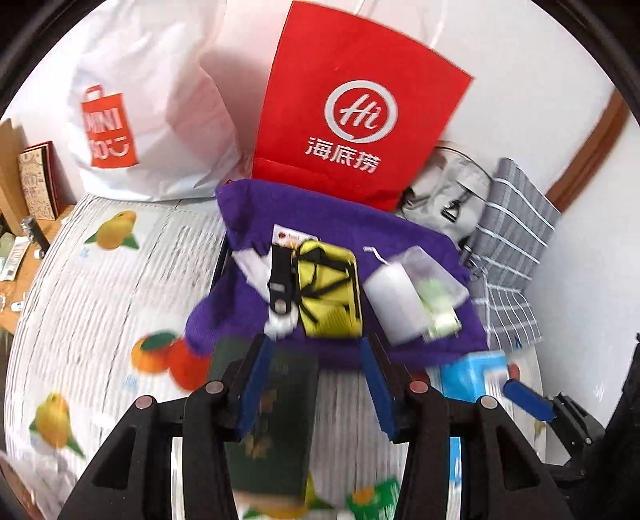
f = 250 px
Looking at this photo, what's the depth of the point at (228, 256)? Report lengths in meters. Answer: about 0.234m
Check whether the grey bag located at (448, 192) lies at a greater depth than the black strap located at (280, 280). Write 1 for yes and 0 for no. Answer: 1
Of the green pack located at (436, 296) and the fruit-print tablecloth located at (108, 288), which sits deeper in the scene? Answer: the green pack
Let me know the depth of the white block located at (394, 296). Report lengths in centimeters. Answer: about 24.7cm
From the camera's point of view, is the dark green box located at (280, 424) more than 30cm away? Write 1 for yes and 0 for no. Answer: 0
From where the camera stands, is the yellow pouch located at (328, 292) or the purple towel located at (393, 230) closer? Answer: the yellow pouch
